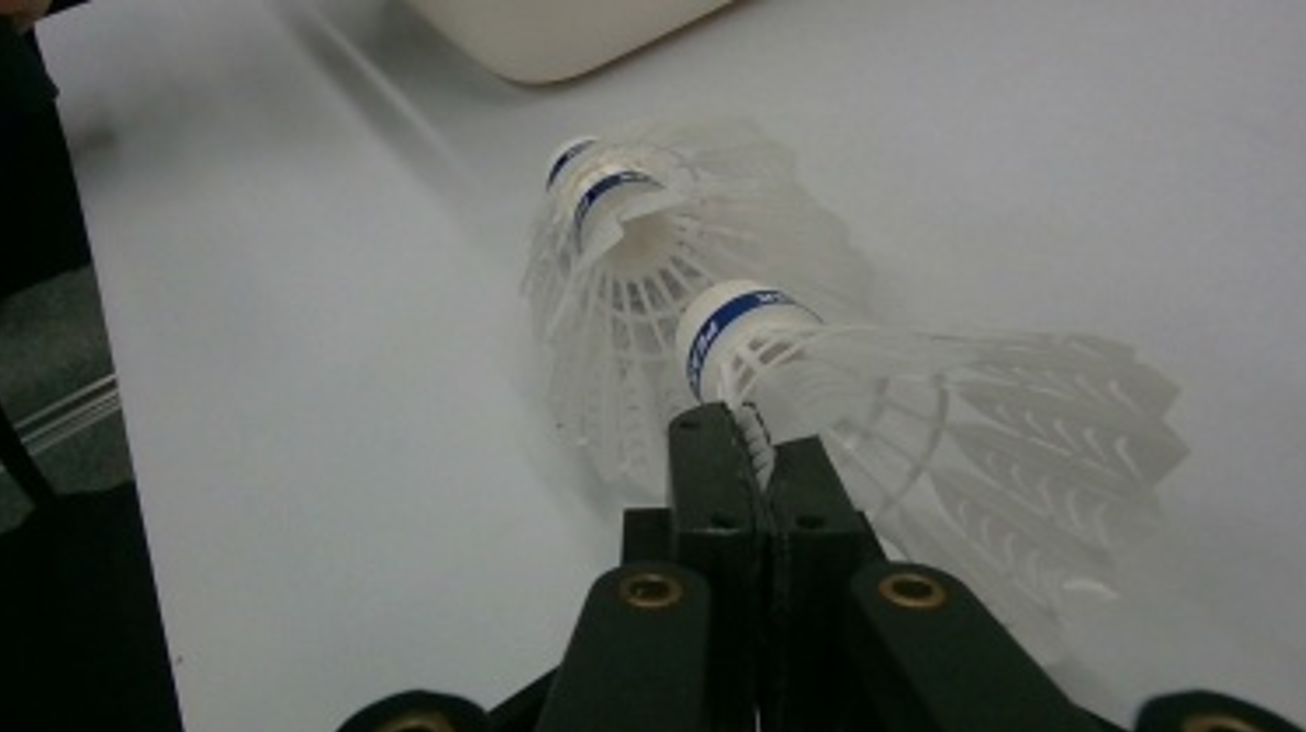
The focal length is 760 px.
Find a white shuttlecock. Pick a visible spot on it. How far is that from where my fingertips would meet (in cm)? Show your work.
Where the fingertips would meet: pixel (727, 463), depth ≈ 11.2 cm
White shuttlecock: pixel (999, 446), depth ≈ 11.5 cm
Ahead = object depth − fingertip depth = 11.5 − 11.2 = 0.3 cm
Right of the fingertips ≈ 4.2 cm
Down from the fingertips ≈ -0.2 cm
Distance = √(ahead² + right² + down²) = √(0.3² + 4.2² + (-0.2)²) = 4.2 cm
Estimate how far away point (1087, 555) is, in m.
0.11
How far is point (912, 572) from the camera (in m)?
0.07
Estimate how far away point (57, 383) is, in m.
1.25
